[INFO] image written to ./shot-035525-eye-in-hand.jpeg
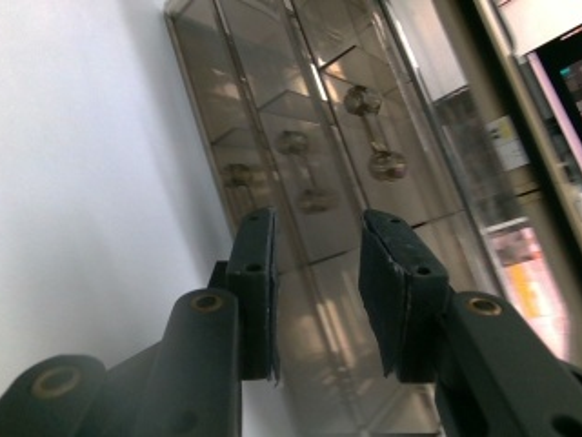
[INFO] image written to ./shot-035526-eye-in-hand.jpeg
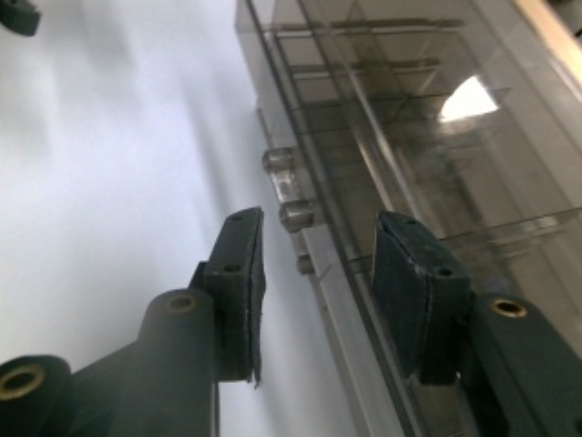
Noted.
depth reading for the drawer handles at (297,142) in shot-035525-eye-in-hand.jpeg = 16.7 cm
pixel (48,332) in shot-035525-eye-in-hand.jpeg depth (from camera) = 12.1 cm
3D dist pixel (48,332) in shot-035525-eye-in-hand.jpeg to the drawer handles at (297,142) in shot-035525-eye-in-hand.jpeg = 11.3 cm
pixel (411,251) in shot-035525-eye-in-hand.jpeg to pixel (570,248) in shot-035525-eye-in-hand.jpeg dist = 155.9 cm
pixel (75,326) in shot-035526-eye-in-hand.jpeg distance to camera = 19.9 cm
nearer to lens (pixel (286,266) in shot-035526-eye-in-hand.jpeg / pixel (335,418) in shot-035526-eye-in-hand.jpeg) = pixel (335,418) in shot-035526-eye-in-hand.jpeg
